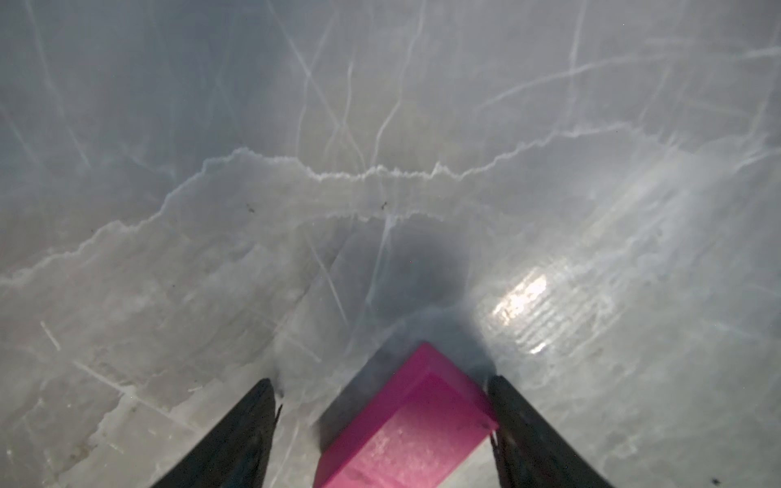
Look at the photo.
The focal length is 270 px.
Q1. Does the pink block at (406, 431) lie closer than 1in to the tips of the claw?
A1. yes

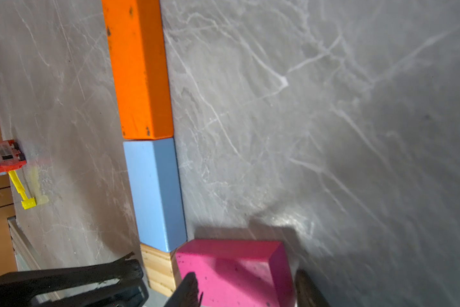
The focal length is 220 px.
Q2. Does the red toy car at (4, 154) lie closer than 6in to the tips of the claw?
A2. no

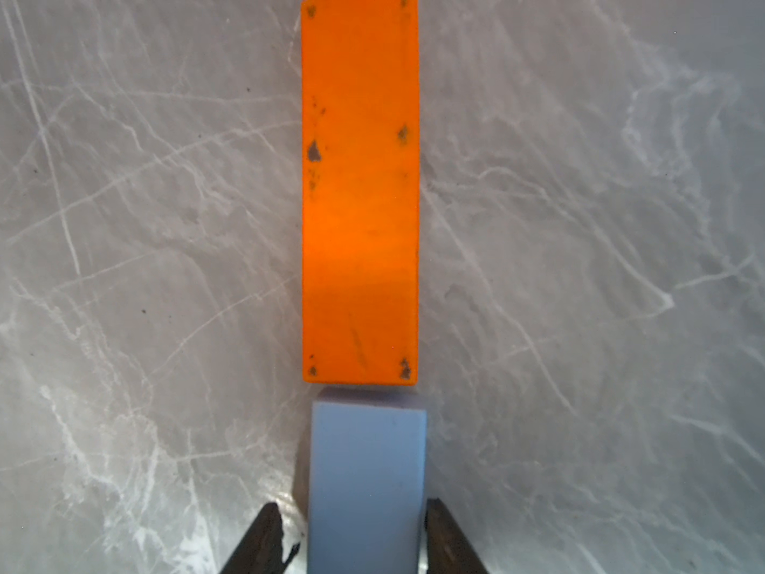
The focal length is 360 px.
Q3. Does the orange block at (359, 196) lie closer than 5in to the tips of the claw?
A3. yes

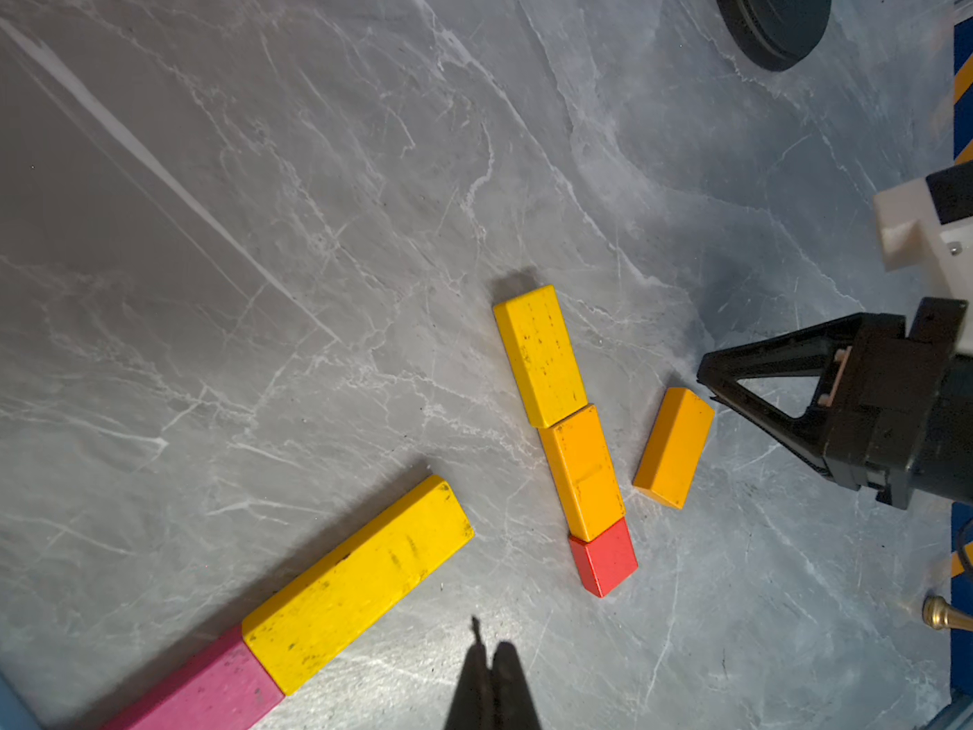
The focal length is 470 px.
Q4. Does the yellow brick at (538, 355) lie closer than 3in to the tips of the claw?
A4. no

